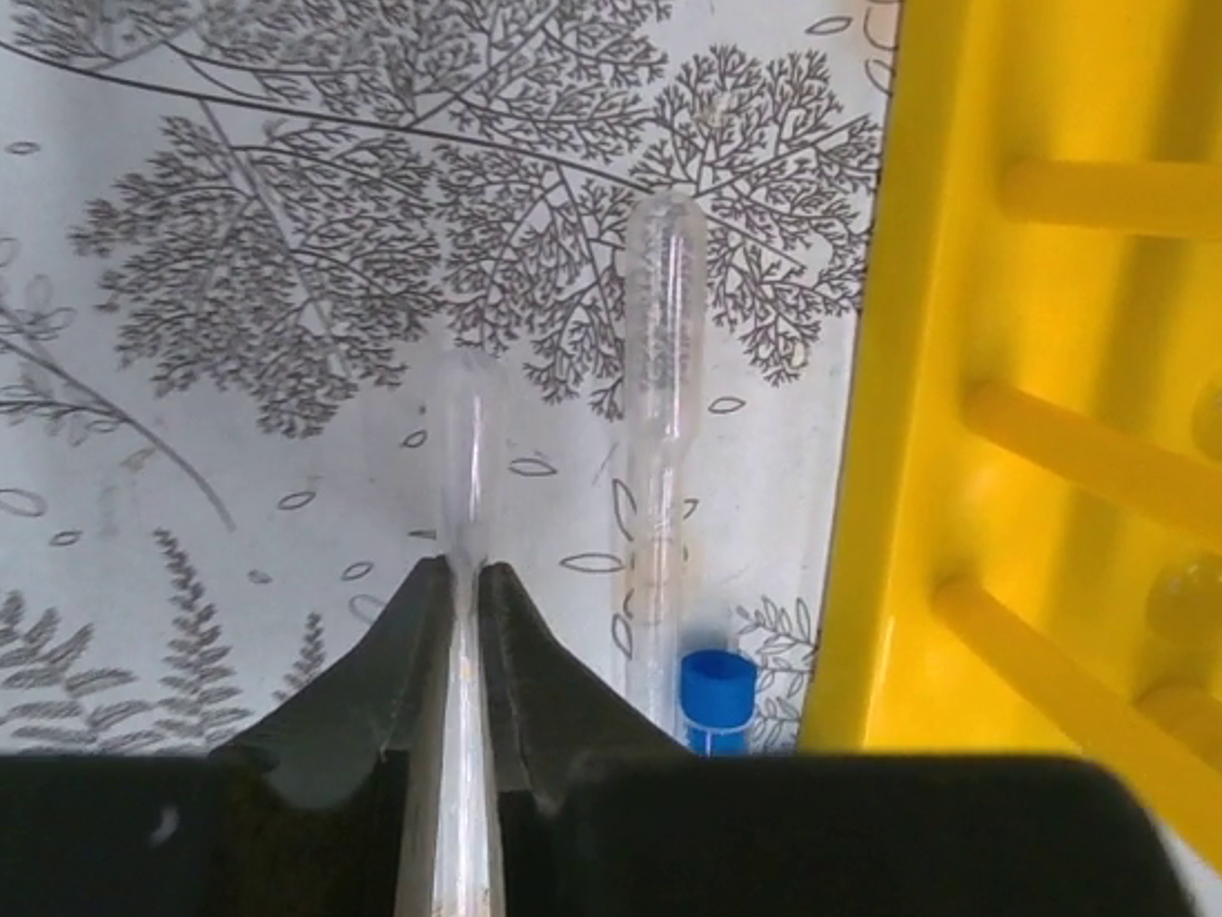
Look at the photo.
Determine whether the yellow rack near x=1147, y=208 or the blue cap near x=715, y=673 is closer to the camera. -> The yellow rack is nearer the lens.
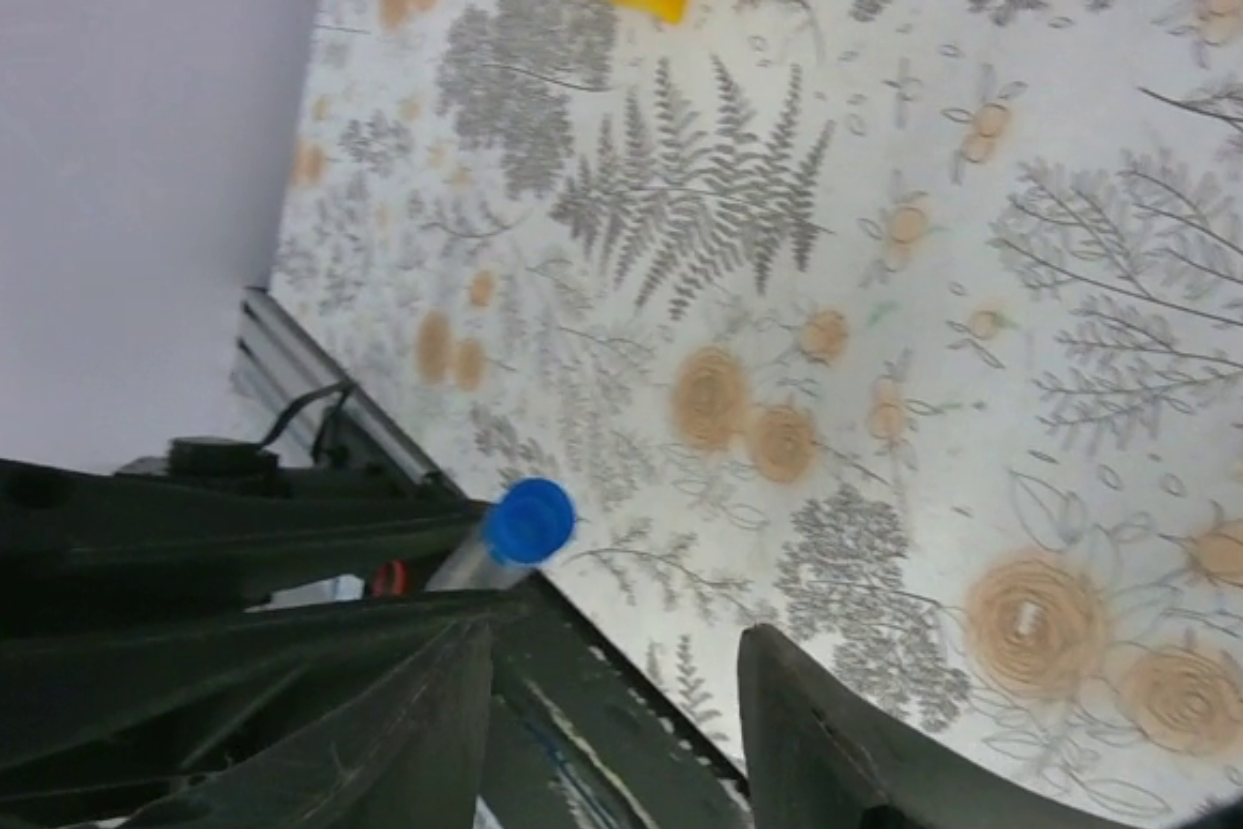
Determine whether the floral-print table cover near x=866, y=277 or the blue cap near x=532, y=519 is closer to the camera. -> The blue cap is nearer the lens.
